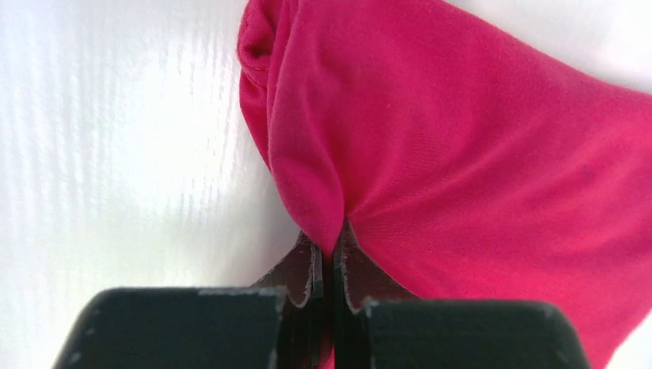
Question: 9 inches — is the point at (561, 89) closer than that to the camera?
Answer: yes

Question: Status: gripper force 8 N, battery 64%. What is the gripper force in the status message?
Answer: The gripper force is 8 N.

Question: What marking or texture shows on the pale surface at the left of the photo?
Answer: Faint streaks, like wood grain

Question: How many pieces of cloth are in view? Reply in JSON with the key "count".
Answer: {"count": 1}

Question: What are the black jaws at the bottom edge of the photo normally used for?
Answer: Gripping and holding objects

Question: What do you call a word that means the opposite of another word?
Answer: An antonym

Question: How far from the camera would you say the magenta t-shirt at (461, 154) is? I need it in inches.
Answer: about 5.4 inches

